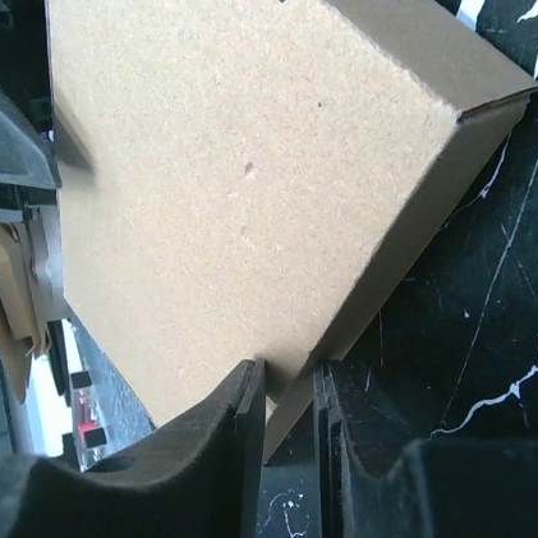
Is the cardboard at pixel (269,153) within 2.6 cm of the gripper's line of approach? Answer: no
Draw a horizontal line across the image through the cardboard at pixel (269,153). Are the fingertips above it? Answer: no
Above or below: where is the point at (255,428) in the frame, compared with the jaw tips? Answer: below
